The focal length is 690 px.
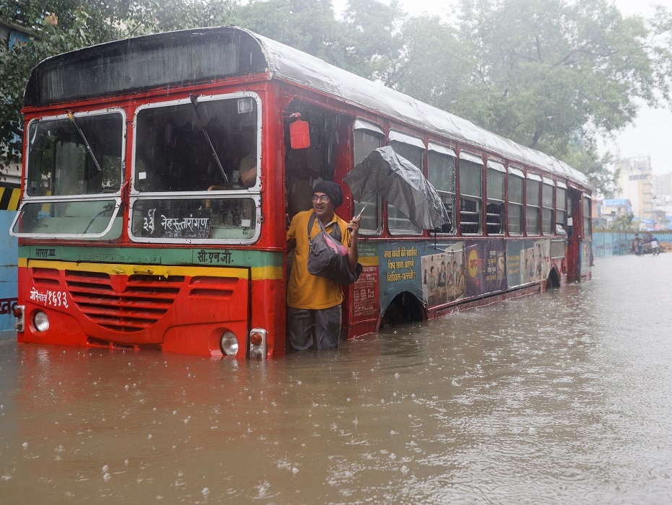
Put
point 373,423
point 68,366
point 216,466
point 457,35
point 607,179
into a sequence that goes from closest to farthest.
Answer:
point 216,466, point 373,423, point 68,366, point 457,35, point 607,179

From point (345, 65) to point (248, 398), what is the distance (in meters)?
23.1

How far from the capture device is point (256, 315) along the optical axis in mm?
5519

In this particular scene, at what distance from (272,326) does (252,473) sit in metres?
2.27

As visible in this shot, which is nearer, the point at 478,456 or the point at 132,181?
the point at 478,456

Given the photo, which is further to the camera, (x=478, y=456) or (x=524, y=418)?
(x=524, y=418)

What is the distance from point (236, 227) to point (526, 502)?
3.31 metres

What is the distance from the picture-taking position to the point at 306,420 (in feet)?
13.8

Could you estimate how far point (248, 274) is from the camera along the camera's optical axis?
216 inches

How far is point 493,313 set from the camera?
991cm

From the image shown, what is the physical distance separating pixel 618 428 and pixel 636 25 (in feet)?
89.3

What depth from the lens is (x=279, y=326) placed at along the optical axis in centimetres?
559

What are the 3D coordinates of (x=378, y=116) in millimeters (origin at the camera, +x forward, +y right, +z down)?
(7069, 433, -1387)

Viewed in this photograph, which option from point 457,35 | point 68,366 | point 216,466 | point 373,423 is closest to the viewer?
point 216,466

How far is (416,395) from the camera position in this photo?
493 cm

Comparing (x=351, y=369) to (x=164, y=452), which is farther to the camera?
(x=351, y=369)

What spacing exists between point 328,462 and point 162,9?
9.44 metres

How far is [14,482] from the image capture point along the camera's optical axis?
3.15 m

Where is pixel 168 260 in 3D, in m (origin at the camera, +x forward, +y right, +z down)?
(5.80, -1.41, 0.07)

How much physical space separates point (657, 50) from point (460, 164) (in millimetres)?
23134

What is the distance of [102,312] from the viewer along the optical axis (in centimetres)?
604

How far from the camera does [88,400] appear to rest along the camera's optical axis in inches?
182

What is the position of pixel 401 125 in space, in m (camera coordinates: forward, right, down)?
(7.58, 0.72, -1.38)
